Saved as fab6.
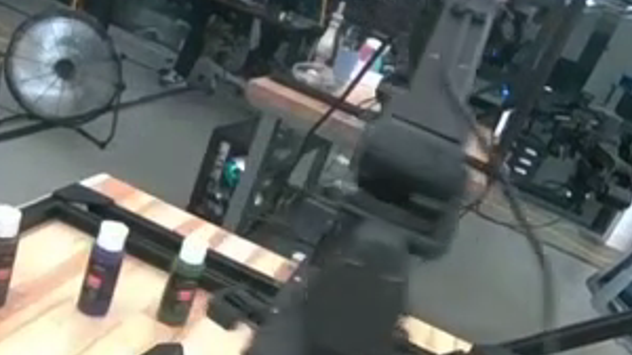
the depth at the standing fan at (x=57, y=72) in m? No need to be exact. ~3.3 m.
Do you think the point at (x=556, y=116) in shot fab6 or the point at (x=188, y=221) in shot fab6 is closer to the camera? The point at (x=188, y=221) in shot fab6.
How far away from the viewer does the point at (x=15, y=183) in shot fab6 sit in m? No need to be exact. ~2.8 m.
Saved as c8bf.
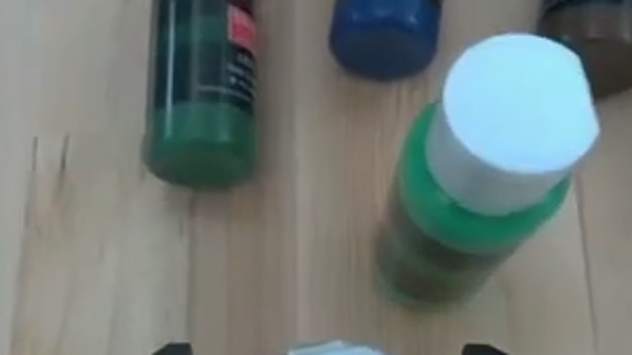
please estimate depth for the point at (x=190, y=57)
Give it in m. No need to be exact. ~0.2 m.
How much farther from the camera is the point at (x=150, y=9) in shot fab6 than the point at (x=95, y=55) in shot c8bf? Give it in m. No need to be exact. 4.4 m.
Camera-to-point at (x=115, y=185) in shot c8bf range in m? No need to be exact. ~0.2 m.
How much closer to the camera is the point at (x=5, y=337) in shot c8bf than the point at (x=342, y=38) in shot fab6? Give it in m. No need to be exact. 2.2 m.
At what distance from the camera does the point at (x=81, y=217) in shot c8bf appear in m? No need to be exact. ~0.2 m.
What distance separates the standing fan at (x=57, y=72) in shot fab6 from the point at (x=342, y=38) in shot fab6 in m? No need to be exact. ~1.5 m.
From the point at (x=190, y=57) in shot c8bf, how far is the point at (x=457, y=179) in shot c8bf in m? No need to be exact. ~0.1 m.
